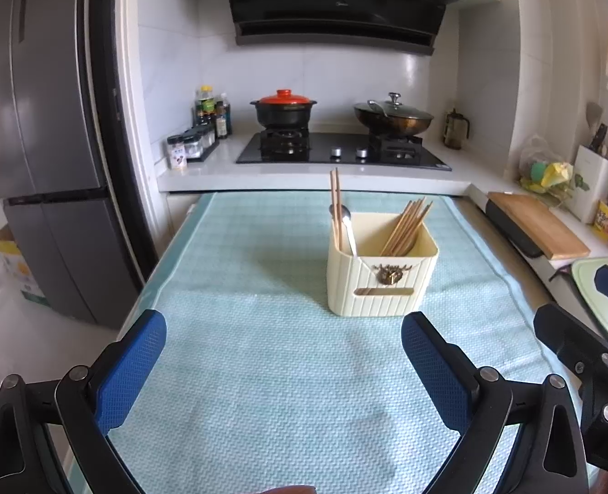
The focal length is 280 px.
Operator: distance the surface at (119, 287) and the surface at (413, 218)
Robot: Estimated: 1141mm.
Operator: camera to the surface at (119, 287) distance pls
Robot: It's roughly 1013mm from the lens.
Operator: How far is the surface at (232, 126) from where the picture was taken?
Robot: About 1264mm from the camera.
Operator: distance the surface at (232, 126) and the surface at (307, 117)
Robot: Around 462mm, point to point.
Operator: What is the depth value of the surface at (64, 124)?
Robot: I'd estimate 614mm.
